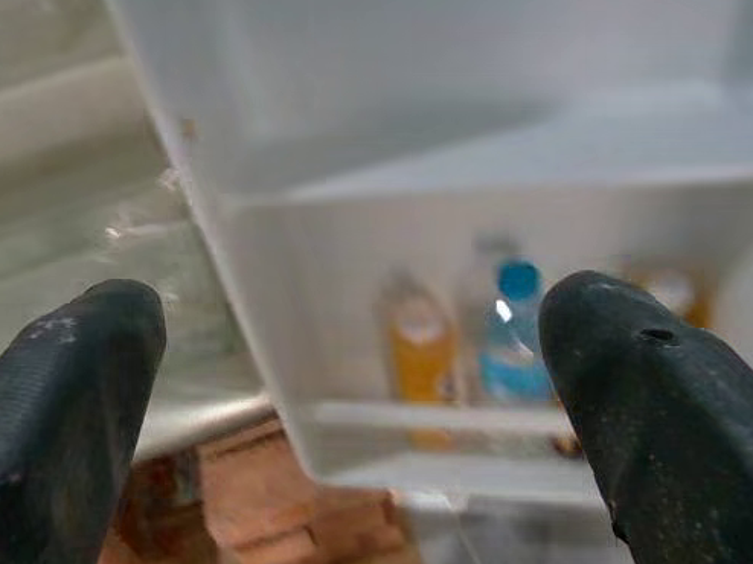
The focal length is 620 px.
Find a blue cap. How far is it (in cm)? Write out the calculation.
Position in the image: (519, 279)
Edge pixels: (499, 281), (538, 281)
Apparent size = 538 - 499 = 39 px
Physical size ≈ 2.8 cm
Distance from the camera = focal length · physical size / apparent size = 620 · 2.8 / 39 = 44.5 cm
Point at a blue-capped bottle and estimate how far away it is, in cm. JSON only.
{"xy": [515, 378], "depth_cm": 50.6}
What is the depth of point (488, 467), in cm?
56.9
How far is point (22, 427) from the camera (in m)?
0.06
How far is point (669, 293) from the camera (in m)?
0.43
